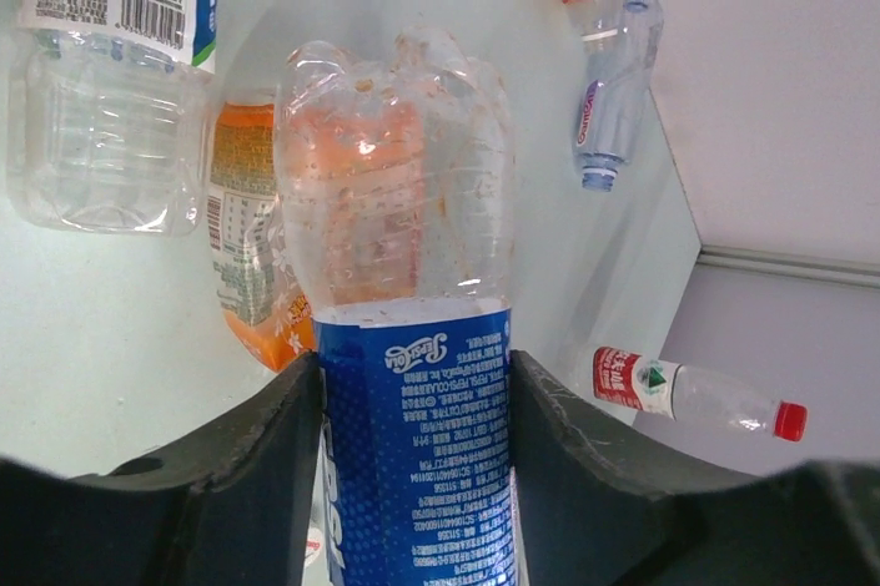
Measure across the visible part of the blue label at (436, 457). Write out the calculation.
True span ~ 4.6 cm
Opposite edges: (325, 464), (508, 454)
Span in pixels = sqrt((508 - 325)**2 + (464 - 454)**2) = 183 px
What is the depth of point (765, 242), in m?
0.829
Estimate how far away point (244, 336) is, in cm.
28.4
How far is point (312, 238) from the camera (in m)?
0.129
